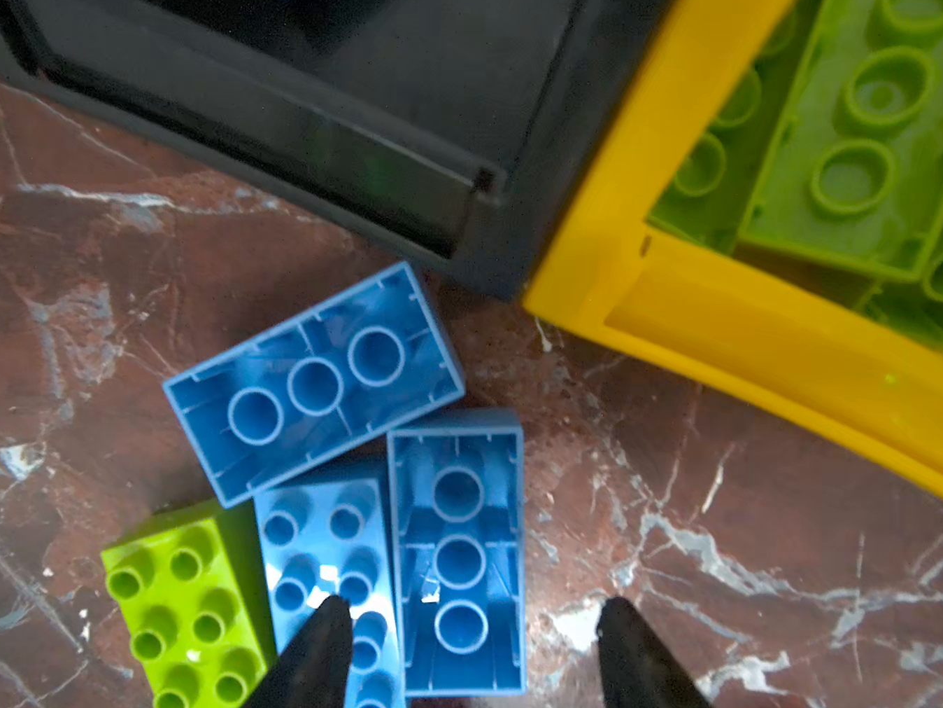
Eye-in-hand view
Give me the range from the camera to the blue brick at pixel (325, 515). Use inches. Roughly 4.7 inches from the viewpoint.
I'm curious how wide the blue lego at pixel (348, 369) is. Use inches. Somewhere near 1.2 inches.
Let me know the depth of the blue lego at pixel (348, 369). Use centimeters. That's 11.4 centimeters.
